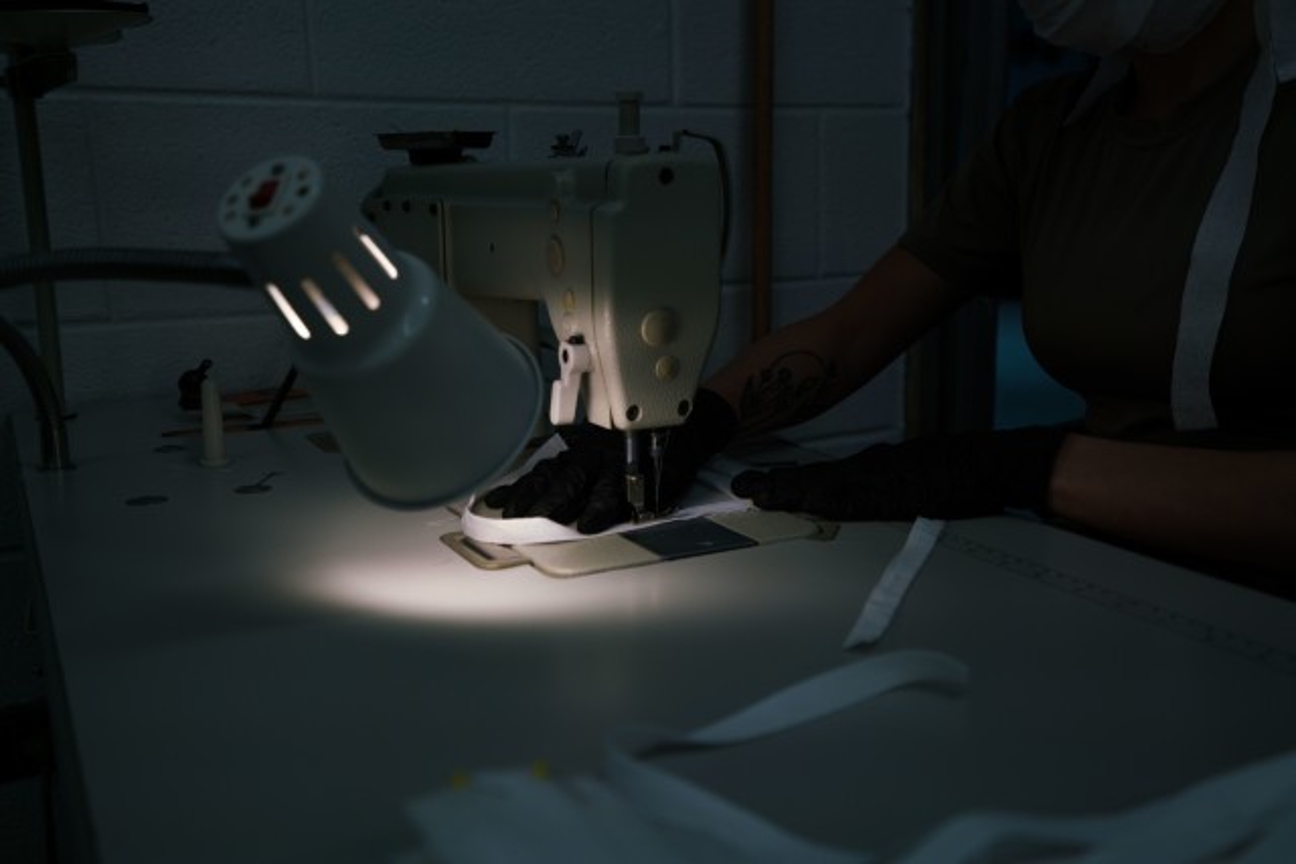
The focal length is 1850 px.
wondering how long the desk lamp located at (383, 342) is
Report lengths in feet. about 0.6 ft
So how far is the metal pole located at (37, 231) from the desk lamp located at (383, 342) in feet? about 2.5 ft
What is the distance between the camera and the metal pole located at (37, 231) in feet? about 5.0 ft
